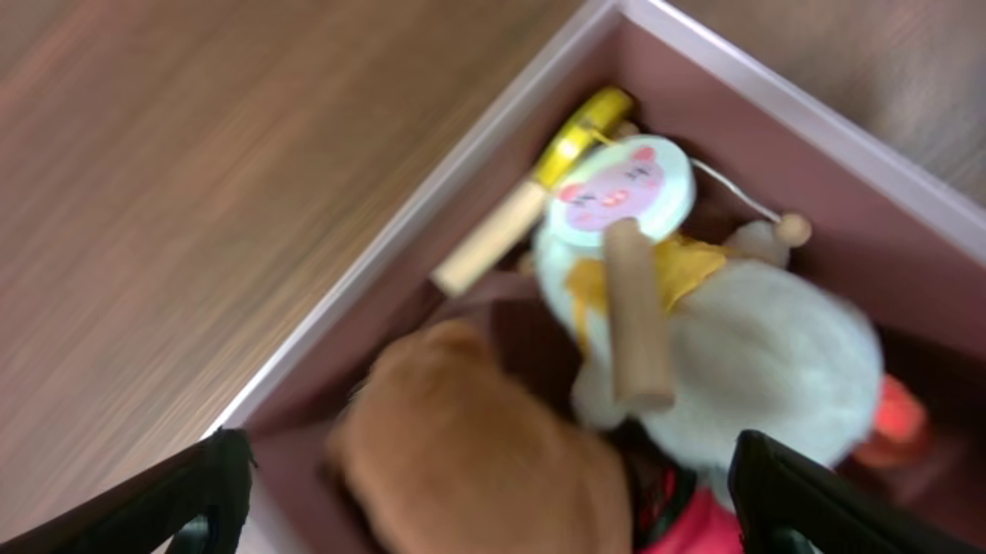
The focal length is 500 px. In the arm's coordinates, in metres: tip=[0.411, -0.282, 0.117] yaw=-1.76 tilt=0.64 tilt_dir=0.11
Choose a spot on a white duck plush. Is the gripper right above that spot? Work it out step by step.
White duck plush: pixel (772, 343)
Going straight down, the gripper lands at: (528, 419)
Offset right in the image ≈ 0.068 m
Offset up in the image ≈ 0.022 m
Image right, in the arm's axes = (cos(yaw), sin(yaw)) = (cos(-1.76), sin(-1.76)) = (-0.188, -0.982)
Image up, in the arm's axes = (-sin(yaw), cos(yaw)) = (0.982, -0.188)
Move = offset right * image right + offset up * image up = 0.068 * (-0.188, -0.982) + 0.022 * (0.982, -0.188) = (0.009, -0.071) m
Target = tip + move = (0.411, -0.282) + (0.009, -0.071) = (0.420, -0.353) m
Length of the move = sqrt(0.009^2 + (-0.071)^2) = 0.072 m
Lined up (within 0.02 m)? 0.072 >= 0.02, so no
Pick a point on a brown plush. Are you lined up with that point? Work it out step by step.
Brown plush: pixel (478, 476)
Going straight down, the gripper lands at: (528, 419)
Offset right in the image ≈ -0.013 m
Offset up in the image ≈ -0.016 m
Image right, in the arm's axes = (cos(yaw), sin(yaw)) = (cos(-1.76), sin(-1.76)) = (-0.188, -0.982)
Image up, in the arm's axes = (-sin(yaw), cos(yaw)) = (0.982, -0.188)
Move = offset right * image right + offset up * image up = -0.013 * (-0.188, -0.982) + (-0.016) * (0.982, -0.188) = (-0.013, 0.016) m
Target = tip + move = (0.411, -0.282) + (-0.013, 0.016) = (0.398, -0.266) m
Length of the move = sqrt((-0.013)^2 + 0.016^2) = 0.021 m
Lined up (within 0.02 m)? 0.021 >= 0.02, so no
